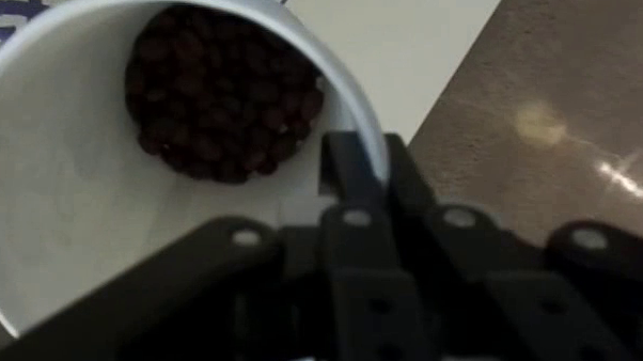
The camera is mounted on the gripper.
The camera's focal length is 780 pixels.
depth reading for the surface at (256, 256) (cm) = 11.7
the surface at (457, 14) depth from viewpoint (cm) = 40.5
less depth (the surface at (392, 78) vs the surface at (532, 285)) = surface at (532, 285)
the surface at (328, 32) camera distance (cm) = 38.1
front-most of the surface at (146, 51), the surface at (639, 343) = surface at (639, 343)
